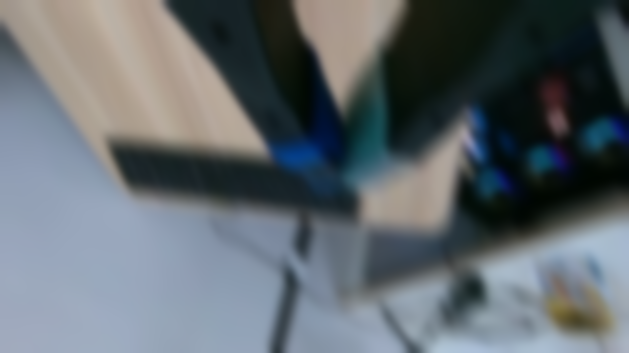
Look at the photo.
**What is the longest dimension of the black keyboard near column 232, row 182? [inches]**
16.0 inches

